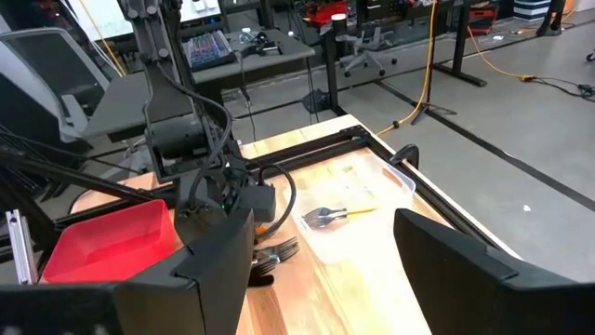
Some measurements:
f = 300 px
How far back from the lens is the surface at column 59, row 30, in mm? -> ~1546 mm.
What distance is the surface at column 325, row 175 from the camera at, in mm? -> ~682 mm.
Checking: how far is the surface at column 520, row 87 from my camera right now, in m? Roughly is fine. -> ~2.77 m.
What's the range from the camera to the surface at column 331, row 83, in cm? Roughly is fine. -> ~282 cm.
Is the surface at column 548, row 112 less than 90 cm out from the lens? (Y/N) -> N.
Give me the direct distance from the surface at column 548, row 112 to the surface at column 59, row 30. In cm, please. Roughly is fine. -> ~333 cm.
